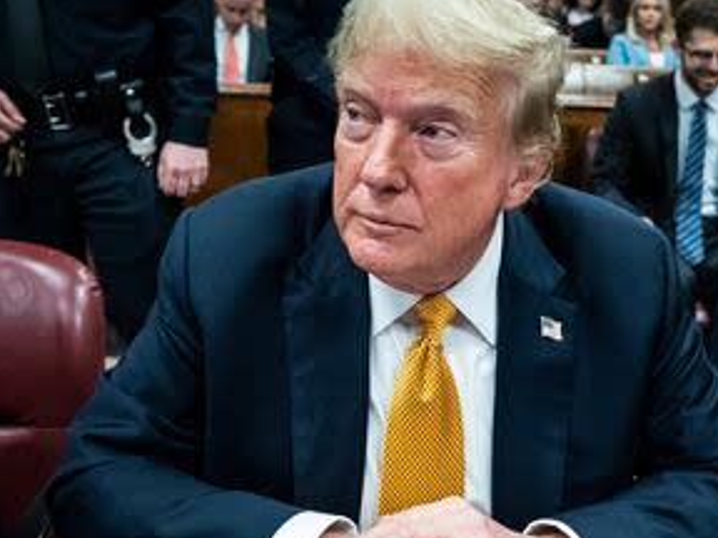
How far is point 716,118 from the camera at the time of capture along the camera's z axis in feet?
13.6

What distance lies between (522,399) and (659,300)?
0.71ft

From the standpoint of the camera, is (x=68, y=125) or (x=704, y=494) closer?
(x=704, y=494)

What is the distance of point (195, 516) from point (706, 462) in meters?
0.63

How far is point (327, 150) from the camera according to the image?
353cm

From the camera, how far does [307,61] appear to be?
11.6ft

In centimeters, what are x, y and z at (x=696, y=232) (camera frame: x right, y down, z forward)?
(119, -12, 404)

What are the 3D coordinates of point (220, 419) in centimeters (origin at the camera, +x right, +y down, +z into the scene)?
(-17, 18, 134)

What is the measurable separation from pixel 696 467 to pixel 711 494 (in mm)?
91

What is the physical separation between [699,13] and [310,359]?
3196 millimetres

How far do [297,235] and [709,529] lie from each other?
0.59 metres

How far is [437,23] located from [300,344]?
1.30 ft

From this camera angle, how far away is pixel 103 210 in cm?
283

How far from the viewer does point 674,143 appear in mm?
4104

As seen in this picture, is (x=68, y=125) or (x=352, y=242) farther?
(x=68, y=125)

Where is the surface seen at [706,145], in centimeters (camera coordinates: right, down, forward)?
(124, -43, 413)

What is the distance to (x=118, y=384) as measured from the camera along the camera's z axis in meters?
1.34

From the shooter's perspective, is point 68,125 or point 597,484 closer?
point 597,484

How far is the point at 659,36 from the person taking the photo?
811 centimetres

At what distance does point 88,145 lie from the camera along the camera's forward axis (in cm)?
281

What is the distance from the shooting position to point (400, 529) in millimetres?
1046
